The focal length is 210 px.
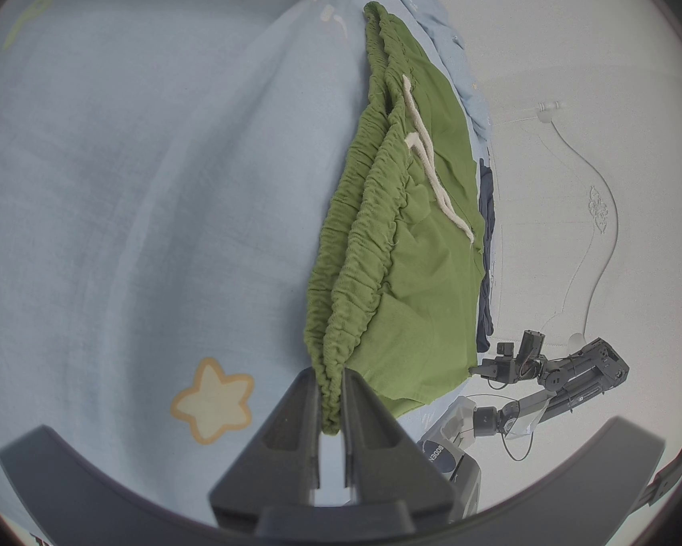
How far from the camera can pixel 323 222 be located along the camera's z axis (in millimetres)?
99

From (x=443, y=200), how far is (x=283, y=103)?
6.08 inches

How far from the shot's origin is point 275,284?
0.085m

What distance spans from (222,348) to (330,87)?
15.0 cm

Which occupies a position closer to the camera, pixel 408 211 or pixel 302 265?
pixel 302 265

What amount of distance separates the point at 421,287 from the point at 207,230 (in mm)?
117

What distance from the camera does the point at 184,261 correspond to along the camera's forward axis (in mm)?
58

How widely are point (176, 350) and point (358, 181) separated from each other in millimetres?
110

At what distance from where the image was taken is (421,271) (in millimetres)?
125

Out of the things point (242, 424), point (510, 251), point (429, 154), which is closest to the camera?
point (242, 424)

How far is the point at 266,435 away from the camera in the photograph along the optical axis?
0.049m

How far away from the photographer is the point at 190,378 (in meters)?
0.060

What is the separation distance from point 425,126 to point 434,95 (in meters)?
0.057

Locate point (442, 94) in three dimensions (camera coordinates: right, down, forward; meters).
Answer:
(0.110, -0.185, 0.161)

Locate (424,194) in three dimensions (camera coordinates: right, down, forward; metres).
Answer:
(0.056, -0.052, 0.128)

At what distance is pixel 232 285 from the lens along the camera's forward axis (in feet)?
0.234

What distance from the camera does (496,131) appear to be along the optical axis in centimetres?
90.4

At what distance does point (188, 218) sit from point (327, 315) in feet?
0.220

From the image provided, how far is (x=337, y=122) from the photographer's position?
0.344 feet

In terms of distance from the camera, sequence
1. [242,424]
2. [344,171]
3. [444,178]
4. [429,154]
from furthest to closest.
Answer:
[444,178]
[429,154]
[344,171]
[242,424]

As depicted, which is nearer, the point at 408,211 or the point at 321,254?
the point at 321,254

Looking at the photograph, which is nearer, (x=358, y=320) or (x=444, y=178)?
(x=358, y=320)

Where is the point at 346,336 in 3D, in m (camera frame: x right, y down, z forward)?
(0.002, 0.027, 0.089)
